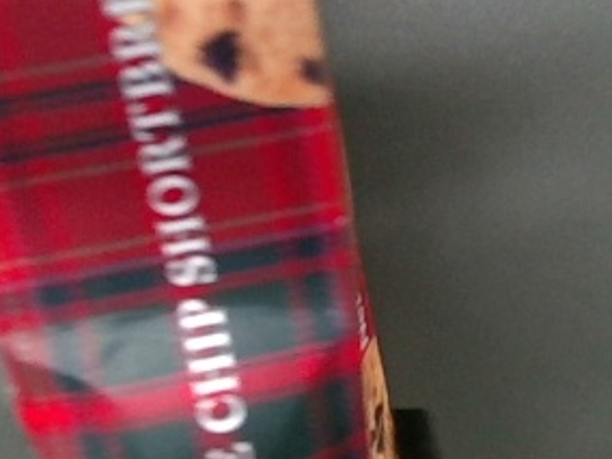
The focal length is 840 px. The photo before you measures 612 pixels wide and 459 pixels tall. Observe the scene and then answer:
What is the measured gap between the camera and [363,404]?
93 millimetres

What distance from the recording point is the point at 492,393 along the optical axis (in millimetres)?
185

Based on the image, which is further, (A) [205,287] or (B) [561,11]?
(B) [561,11]

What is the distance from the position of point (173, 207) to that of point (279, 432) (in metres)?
0.027

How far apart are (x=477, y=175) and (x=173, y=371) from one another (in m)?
0.097

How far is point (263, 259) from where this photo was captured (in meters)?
0.086

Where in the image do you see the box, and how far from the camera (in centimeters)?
[149,205], 8.4 centimeters

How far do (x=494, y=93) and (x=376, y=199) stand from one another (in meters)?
0.032

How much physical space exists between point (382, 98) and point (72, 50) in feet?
0.300

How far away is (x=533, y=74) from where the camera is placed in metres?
0.162

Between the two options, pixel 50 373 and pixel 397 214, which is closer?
pixel 50 373

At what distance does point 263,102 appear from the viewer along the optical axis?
0.081m

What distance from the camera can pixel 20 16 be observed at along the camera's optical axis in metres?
0.078

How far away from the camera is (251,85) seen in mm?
81

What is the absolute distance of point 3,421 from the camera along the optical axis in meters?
0.182

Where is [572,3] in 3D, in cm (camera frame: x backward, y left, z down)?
(-15.8, -5.2, -4.4)

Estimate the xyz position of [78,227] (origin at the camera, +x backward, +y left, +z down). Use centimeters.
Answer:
(-8.4, 2.2, 0.0)
